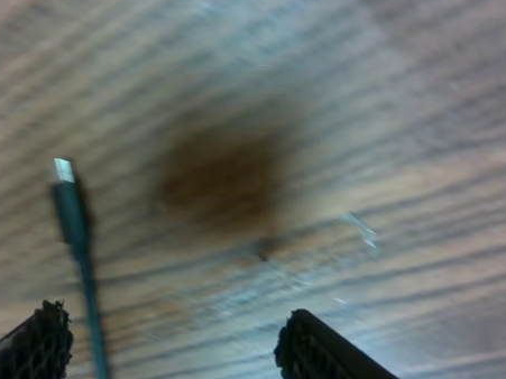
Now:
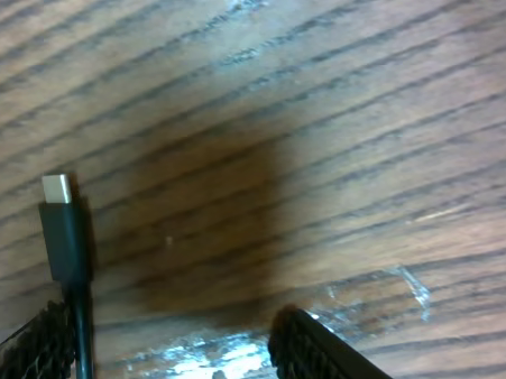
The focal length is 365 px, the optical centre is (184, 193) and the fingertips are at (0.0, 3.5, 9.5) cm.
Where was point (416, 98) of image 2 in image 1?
[347, 76]
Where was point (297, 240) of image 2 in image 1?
[264, 199]
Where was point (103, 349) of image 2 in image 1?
[113, 299]
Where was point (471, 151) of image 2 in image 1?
[397, 115]
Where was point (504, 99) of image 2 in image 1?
[419, 72]
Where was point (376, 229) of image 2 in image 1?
[326, 184]
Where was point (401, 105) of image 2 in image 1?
[335, 83]
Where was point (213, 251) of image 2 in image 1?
[198, 212]
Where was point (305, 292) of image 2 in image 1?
[274, 240]
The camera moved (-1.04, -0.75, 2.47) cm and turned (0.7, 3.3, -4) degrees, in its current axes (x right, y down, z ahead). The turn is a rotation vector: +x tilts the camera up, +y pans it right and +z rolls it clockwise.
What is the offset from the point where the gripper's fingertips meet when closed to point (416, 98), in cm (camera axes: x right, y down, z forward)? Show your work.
Same point in image 1: (347, 76)
Lens distortion: small
With the camera's turn undone = (347, 76) rotated by (-0.7, -3.3, 4) degrees = (329, 94)
Parallax in x = 329 - 416 = -87 px
Pixels from centre = 329 - 184 = 145 px
Depth = (focal length * move right - pixels from centre * move ahead) / parallax = (365 * (-1.04) - 145 * 2.47) / (-87) = (-379.6 - 358.15) / (-87) = -737.75 / (-87) = 8.5 cm
Right of the camera = (x - centre x) * depth / focal length = (416 - 184) * 8.5 / 365 = 5.4 cm
Down from the camera = (y - centre y) * depth / focal length = (98 - 193) * 8.5 / 365 = -2.2 cm
Offset = (right, down, depth) - fingertips = (5.4, -2.2, 8.5) - (0.0, 3.5, 9.5) = (5.4, -5.7, -1.0) cm
Would closing now pinch that exact spot? no
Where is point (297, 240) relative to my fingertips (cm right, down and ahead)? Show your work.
Same point in image 1: (264, 199)
Lens distortion: small
With the camera's turn undone = (264, 199) rotated by (-0.7, -3.3, 4) degrees = (242, 208)
Parallax in x = 242 - 297 = -55 px
Pixels from centre = 242 - 184 = 58 px
Depth = (focal length * move right - pixels from centre * move ahead) / parallax = (365 * (-1.04) - 58 * 2.47) / (-55) = (-379.6 - 143.26) / (-55) = -522.86 / (-55) = 9.5 cm
Right of the camera = (x - centre x) * depth / focal length = (297 - 184) * 9.5 / 365 = 2.9 cm
Down from the camera = (y - centre y) * depth / focal length = (240 - 193) * 9.5 / 365 = 1.2 cm
Offset = (right, down, depth) - fingertips = (2.9, 1.2, 9.5) - (0.0, 3.5, 9.5) = (2.9, -2.3, 0.0) cm
Would closing now pinch that exact spot? no
